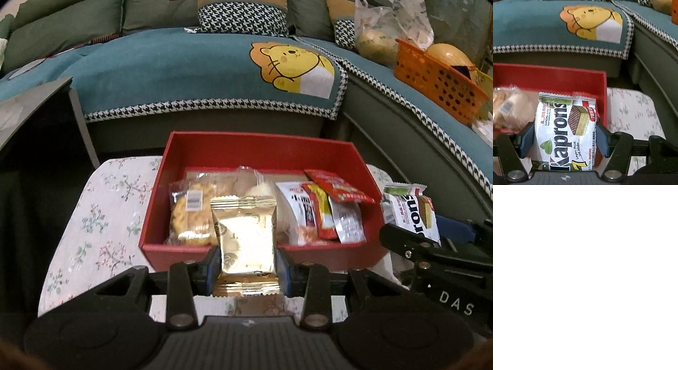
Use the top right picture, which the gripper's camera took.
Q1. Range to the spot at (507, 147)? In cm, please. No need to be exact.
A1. The depth is 7 centimeters.

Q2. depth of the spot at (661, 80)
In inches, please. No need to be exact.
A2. Approximately 18 inches.

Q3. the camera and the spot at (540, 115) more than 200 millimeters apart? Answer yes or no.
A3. no

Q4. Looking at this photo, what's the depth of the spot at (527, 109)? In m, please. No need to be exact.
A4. Looks like 0.27 meters.

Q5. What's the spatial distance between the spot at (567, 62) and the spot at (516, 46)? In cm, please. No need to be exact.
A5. They're about 20 centimeters apart.

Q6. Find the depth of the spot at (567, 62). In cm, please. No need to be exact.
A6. Estimated at 62 centimeters.

